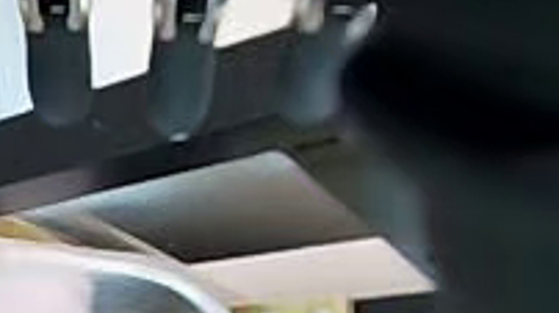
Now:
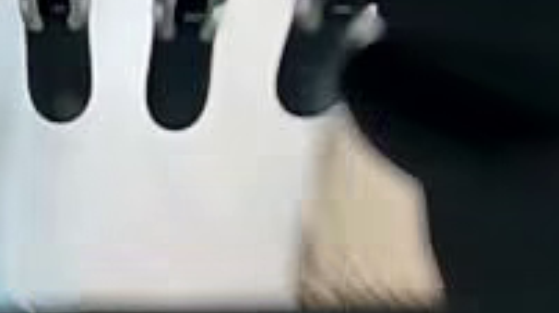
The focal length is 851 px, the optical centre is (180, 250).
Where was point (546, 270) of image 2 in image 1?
on the gripper
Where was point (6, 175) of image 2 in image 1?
hidden
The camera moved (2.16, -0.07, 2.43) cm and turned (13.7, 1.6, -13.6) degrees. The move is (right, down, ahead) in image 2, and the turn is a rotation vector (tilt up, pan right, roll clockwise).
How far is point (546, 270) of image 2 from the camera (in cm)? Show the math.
In image 1: it moves with the camera, so can't triangulate
Estimated depth ≈ 6.5 cm
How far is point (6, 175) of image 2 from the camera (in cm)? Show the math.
In image 1: hidden, so can't triangulate
Estimated depth ≈ 58.9 cm
